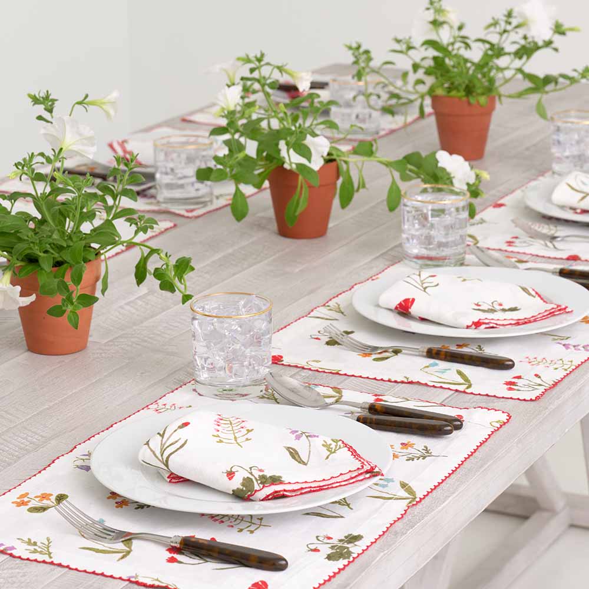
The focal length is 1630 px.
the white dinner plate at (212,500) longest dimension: 0.8ft
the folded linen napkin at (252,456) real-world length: 0.7ft
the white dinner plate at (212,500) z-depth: 4.4ft
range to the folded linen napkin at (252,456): 4.5ft
